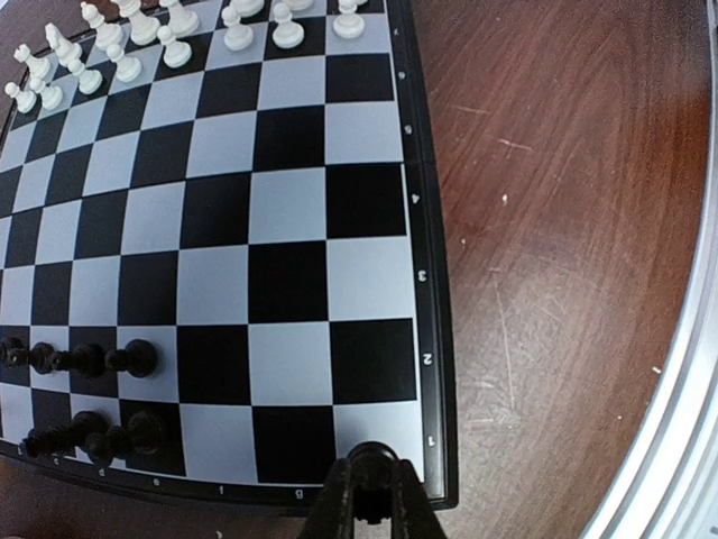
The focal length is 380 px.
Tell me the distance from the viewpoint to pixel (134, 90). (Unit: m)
Roughly 0.160 m.

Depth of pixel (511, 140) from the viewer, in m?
Roughly 0.172 m from the viewpoint.

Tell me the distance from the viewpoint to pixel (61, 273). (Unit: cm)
That's 14.3 cm.

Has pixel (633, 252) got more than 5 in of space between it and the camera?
Yes

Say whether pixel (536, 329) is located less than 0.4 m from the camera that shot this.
Yes

